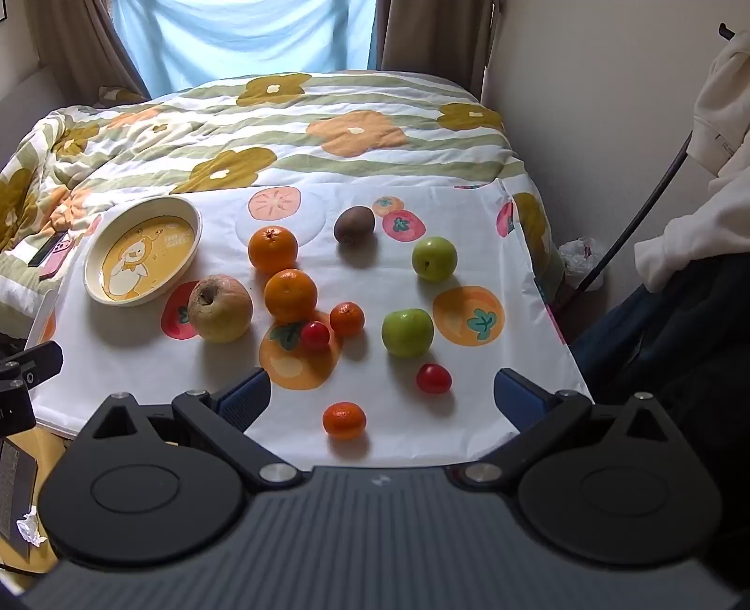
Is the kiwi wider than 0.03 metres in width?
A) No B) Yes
B
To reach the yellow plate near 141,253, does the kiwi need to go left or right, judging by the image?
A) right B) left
B
